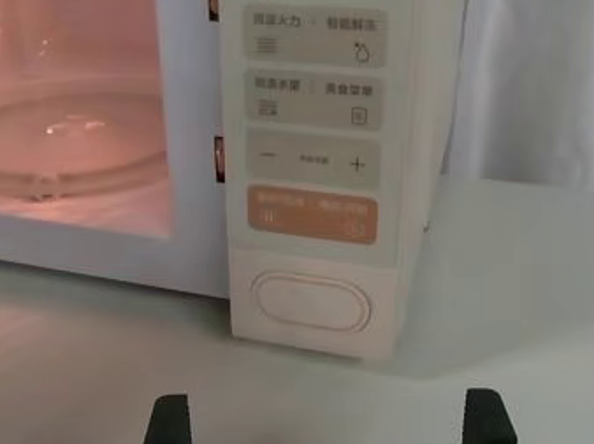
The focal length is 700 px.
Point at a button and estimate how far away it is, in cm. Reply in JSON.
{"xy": [310, 300], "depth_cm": 32.6}
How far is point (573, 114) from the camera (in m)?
0.597
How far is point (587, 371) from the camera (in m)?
0.346
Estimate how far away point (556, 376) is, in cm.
34.3
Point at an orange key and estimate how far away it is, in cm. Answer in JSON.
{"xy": [313, 220], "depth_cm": 30.7}
